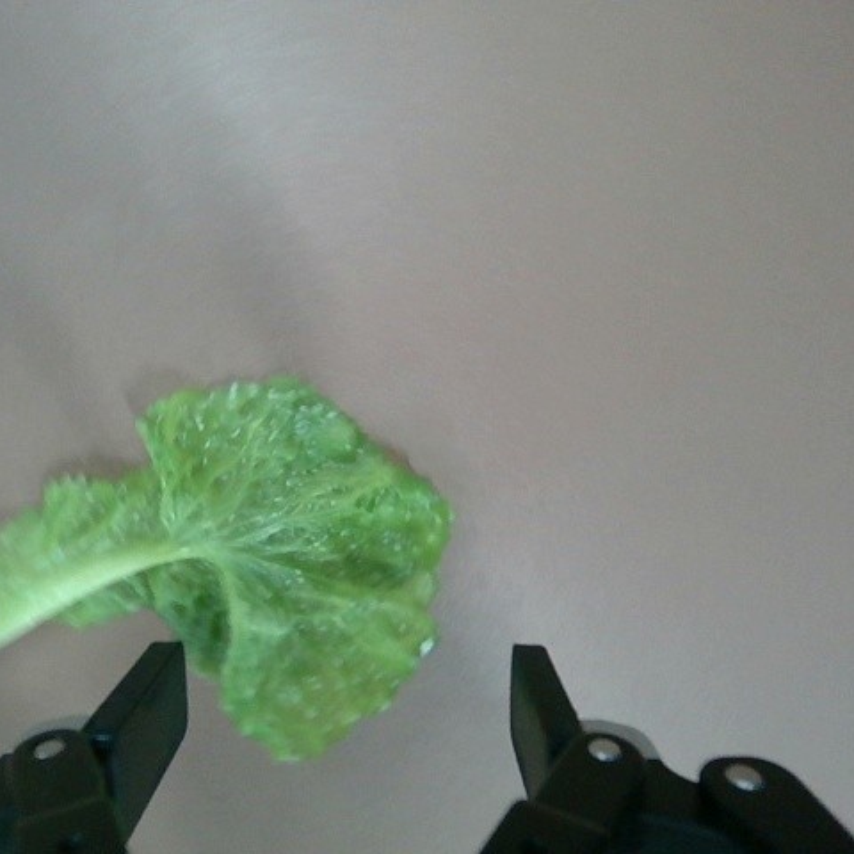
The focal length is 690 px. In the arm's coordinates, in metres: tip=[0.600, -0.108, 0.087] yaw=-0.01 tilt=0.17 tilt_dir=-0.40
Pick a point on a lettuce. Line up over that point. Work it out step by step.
Lettuce: at (274, 538)
Where the gripper would land: (325, 578)
Offset right in the picture ≈ -0.017 m
Offset up in the picture ≈ 0.016 m
Picture right, in the arm's axes = (cos(yaw), sin(yaw)) = (cos(-0.01), sin(-0.01)) = (1.000, -0.010)
Picture up, in the arm's axes = (-sin(yaw), cos(yaw)) = (0.010, 1.000)
Move = offset right * picture right + offset up * picture up = -0.017 * (1.000, -0.010) + 0.016 * (0.010, 1.000) = (-0.017, 0.016) m
Goal = tip + move = (0.600, -0.108) + (-0.017, 0.016) = (0.583, -0.092) m
Length of the move = sqrt((-0.017)^2 + 0.016^2) = 0.023 m
Already lined up (within 0.02 m)? 0.023 >= 0.02, so no
